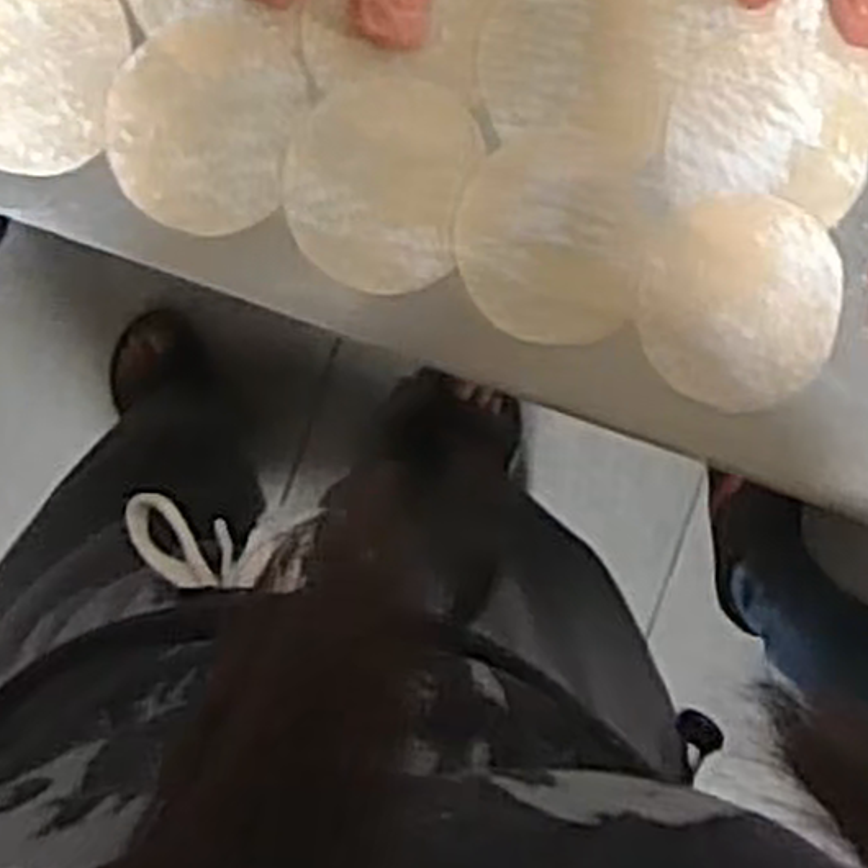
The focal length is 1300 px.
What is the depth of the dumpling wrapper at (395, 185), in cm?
52.1
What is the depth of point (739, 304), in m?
0.519
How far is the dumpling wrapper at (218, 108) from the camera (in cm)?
52.2
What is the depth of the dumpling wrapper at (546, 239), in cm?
52.1
